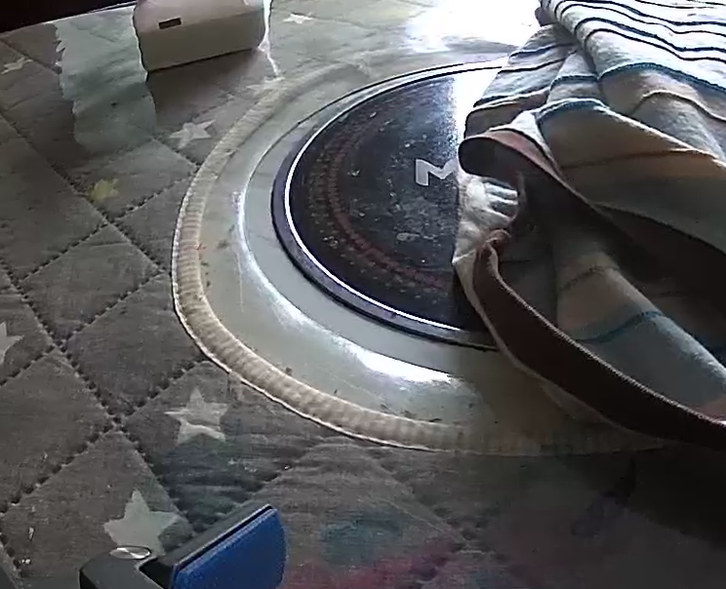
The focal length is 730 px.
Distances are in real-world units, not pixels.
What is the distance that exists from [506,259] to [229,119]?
21.3 cm

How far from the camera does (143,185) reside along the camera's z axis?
1.131ft

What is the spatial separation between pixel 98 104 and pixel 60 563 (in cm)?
32.6

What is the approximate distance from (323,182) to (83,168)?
14.3 centimetres

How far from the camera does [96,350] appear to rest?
0.258 m

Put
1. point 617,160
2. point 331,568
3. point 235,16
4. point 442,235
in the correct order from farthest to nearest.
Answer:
1. point 235,16
2. point 442,235
3. point 617,160
4. point 331,568

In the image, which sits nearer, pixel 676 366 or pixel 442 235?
pixel 676 366

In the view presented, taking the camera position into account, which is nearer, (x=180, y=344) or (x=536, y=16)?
(x=180, y=344)

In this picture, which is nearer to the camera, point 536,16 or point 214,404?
point 214,404

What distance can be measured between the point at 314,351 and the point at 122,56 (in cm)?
36.2

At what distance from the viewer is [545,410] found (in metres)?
0.211

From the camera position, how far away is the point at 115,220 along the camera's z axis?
1.066 feet

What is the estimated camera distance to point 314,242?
296 mm

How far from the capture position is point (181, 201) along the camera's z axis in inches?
13.03

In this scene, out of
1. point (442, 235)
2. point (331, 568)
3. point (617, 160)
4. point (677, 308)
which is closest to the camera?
point (331, 568)

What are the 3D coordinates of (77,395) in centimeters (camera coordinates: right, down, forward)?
(-10.2, 3.3, 24.1)

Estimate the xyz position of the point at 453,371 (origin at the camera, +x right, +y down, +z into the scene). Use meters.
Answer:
(0.029, 0.025, 0.231)

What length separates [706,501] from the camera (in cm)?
17.6

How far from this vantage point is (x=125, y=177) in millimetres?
354

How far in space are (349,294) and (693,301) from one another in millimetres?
122

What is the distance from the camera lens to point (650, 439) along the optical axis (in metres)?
0.196

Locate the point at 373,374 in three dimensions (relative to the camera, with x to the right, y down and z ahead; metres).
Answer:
(0.003, 0.026, 0.235)

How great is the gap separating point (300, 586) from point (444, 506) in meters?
0.045
